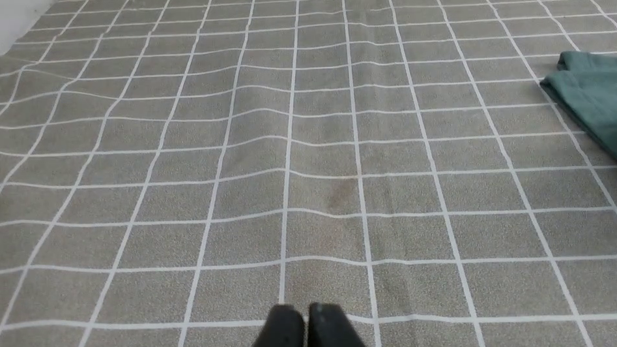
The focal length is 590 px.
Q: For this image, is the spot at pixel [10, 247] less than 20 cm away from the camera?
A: no
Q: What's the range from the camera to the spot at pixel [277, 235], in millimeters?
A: 334 mm
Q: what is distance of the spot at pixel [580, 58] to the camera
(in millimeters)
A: 473 mm
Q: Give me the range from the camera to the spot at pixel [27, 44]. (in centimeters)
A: 57.3 cm
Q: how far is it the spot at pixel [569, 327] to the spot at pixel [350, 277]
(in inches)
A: 4.1 in
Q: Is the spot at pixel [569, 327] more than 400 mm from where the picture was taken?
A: no
